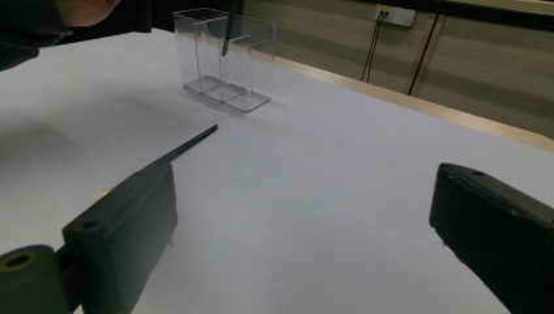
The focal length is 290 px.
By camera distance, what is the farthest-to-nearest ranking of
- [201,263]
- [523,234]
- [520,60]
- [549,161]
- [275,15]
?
[275,15]
[520,60]
[549,161]
[201,263]
[523,234]

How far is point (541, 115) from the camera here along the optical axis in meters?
1.18

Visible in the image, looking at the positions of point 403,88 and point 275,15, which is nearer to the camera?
point 403,88

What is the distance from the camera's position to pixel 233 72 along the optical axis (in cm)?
34.2

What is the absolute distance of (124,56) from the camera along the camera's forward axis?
49.7cm

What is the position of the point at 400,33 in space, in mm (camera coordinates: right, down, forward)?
(580, -577, 1324)

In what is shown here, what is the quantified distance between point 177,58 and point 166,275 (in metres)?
0.43

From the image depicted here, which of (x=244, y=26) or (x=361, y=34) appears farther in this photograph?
(x=361, y=34)

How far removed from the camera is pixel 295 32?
5.222ft

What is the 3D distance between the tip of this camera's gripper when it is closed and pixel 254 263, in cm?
11.1

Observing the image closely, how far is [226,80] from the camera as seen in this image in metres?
0.36

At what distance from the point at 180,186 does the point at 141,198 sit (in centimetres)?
19.0

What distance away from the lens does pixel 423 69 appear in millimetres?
1360

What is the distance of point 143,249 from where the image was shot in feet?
0.23

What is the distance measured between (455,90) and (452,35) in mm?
247

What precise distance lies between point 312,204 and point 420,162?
13.9cm

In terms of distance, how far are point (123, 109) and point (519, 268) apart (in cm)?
39.0

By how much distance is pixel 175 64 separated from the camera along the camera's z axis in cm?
48.4

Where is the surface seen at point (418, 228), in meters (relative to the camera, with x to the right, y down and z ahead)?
(0.115, 0.058, 0.230)

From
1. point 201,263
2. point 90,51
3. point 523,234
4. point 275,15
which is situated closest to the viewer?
point 523,234

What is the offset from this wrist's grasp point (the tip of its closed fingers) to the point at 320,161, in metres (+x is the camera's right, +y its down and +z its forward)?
(0.036, -0.001, 0.181)

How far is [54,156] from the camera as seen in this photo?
27.4cm

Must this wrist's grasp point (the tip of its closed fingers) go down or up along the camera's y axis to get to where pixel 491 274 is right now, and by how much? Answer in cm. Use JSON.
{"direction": "down", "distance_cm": 2.3}

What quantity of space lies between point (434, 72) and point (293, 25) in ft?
2.54

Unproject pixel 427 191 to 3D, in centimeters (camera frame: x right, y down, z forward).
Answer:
(14.2, 3.3, 26.6)

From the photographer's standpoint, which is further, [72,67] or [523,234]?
[72,67]

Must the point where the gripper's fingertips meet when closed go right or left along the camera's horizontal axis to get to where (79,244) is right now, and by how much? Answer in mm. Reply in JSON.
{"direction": "left", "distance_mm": 48}
